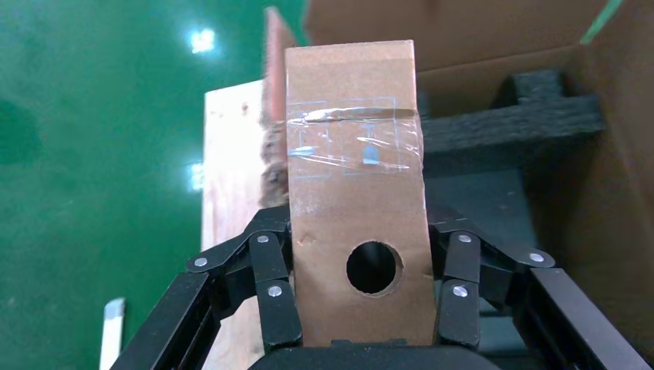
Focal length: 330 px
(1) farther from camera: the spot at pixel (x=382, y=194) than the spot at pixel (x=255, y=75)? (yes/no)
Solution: no
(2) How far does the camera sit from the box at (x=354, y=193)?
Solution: 12.8 centimeters
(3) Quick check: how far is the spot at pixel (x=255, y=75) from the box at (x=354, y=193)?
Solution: 32.9 centimeters
